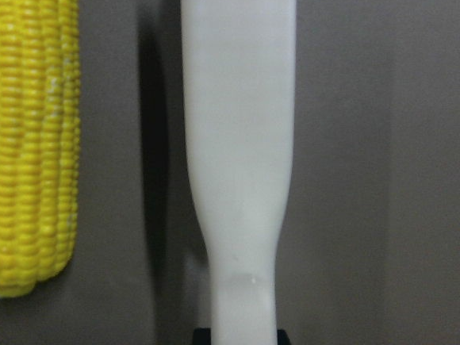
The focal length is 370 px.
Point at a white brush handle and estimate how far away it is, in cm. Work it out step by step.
Position in the image: (239, 7)
Edges: (187, 154), (291, 154)
Apparent size = 291 − 187 = 104 px
Physical size ≈ 3.5 cm
Distance from the camera = focal length × physical size ÷ apparent size = 370 × 3.5 ÷ 104 = 12.5 cm
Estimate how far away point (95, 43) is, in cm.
18.4
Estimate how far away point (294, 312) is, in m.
0.216
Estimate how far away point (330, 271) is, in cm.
21.6
